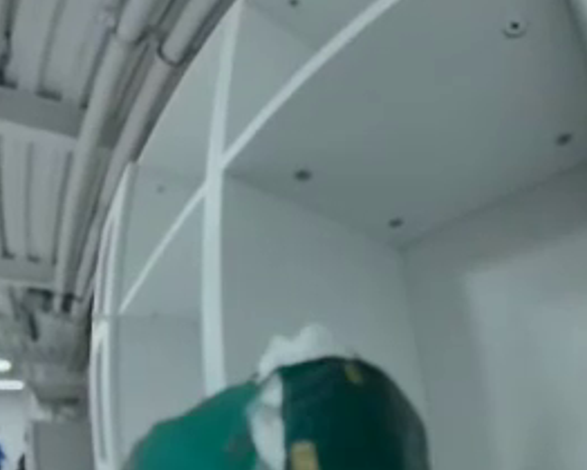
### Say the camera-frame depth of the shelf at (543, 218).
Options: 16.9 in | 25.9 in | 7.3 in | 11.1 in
11.1 in

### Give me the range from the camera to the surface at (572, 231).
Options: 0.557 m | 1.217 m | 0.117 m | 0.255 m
0.255 m

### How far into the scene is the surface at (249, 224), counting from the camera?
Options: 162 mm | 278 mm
278 mm

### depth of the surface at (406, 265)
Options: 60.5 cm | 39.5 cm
39.5 cm

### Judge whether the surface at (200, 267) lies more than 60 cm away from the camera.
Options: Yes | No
No

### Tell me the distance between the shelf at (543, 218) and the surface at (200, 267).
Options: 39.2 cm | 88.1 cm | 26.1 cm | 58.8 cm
39.2 cm

